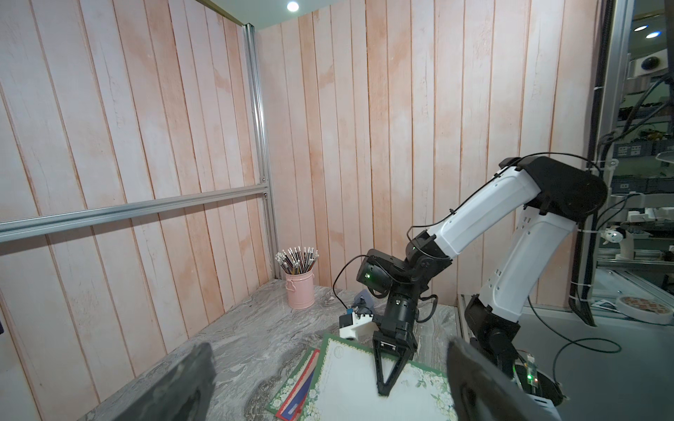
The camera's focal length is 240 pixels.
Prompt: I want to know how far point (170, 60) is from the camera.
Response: 65.5 cm.

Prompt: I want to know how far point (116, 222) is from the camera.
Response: 54.3 cm.

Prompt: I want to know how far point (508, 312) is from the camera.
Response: 42.1 cm.

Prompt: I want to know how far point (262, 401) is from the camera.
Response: 46.7 cm.

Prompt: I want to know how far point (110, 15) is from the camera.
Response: 54.0 cm.

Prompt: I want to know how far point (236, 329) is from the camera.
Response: 68.6 cm.

